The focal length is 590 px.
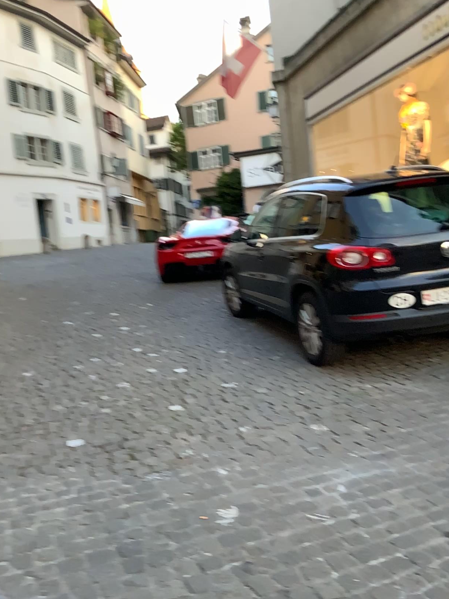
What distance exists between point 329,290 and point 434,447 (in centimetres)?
176

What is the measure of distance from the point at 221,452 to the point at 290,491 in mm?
633

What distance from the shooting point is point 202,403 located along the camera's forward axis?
442 cm

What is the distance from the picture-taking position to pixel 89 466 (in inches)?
130

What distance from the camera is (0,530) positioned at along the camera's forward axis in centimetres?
265

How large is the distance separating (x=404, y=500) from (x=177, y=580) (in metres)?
1.17

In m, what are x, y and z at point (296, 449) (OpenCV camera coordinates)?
(0.42, 0.88, 3.44)

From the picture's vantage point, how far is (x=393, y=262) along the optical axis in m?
4.67

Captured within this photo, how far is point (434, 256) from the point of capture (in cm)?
475

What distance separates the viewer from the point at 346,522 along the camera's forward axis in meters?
2.62

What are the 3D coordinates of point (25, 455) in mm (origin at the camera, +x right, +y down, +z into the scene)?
(-1190, 935, 3517)

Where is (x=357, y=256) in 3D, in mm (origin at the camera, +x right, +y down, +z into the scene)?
(1071, -345, 4759)

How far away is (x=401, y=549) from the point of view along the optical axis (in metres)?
2.39

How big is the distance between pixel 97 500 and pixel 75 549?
0.44 metres

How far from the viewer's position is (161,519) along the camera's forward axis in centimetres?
269

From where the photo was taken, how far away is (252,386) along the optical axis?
15.6 feet

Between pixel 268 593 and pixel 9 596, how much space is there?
37.8 inches
